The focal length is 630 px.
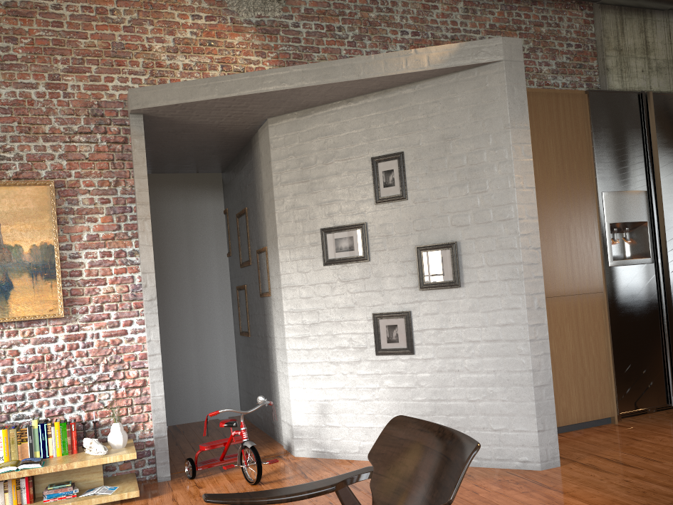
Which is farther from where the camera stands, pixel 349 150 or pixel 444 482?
pixel 349 150

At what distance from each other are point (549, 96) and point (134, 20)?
11.9ft

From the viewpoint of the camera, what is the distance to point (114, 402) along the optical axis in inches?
197

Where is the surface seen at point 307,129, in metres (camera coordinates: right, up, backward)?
(-0.25, 1.03, -5.38)

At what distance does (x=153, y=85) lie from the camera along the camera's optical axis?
17.5ft

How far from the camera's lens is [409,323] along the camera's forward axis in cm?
490

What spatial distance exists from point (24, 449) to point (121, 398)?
0.78 meters

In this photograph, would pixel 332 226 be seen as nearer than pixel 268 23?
Yes

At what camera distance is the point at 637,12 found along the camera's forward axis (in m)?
7.20

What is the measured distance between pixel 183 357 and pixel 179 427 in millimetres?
804

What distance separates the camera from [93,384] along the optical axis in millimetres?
4962

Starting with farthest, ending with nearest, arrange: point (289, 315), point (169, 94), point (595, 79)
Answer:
point (595, 79)
point (289, 315)
point (169, 94)

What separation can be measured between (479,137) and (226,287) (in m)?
4.00

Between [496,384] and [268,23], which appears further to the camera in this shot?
[268,23]

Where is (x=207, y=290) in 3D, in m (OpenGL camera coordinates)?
(-1.55, -0.46, -7.55)

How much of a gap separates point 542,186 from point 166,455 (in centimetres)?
389

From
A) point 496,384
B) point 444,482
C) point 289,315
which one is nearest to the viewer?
point 444,482

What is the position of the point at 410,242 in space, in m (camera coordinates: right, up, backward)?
(0.58, 0.08, -4.93)

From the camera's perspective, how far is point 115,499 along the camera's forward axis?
4395 millimetres

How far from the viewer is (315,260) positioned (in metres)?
5.32

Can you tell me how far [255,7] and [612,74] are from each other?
396 cm

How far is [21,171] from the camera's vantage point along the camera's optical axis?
193 inches

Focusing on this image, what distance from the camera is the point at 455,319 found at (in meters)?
4.74
